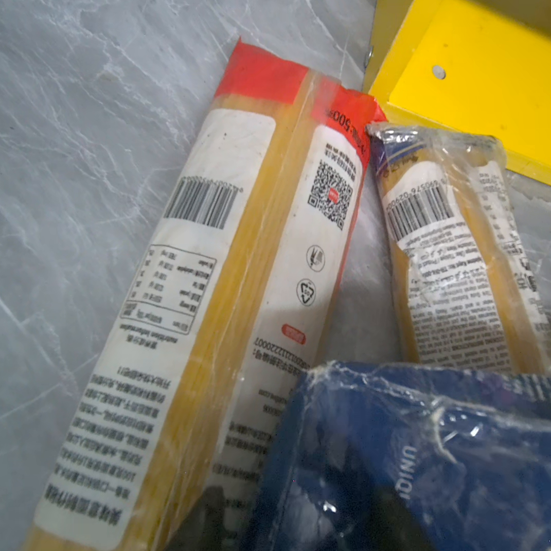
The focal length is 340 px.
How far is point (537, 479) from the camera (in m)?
0.086
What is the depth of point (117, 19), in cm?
18.5
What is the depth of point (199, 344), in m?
0.122
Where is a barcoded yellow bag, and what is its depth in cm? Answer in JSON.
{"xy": [470, 313], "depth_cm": 15.5}
